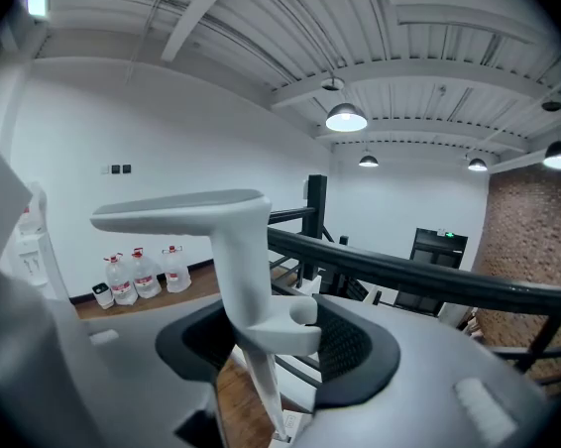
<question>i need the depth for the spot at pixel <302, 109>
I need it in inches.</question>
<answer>113.6 in</answer>
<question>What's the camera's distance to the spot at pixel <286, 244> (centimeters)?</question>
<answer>51.3 cm</answer>
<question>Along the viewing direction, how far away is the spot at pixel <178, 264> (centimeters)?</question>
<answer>146.7 cm</answer>
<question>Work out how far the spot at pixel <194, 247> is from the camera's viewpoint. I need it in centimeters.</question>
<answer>192.7 cm</answer>
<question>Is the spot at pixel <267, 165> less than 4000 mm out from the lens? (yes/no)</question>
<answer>yes</answer>
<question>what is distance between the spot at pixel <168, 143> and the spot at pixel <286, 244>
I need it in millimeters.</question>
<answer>1889 mm</answer>
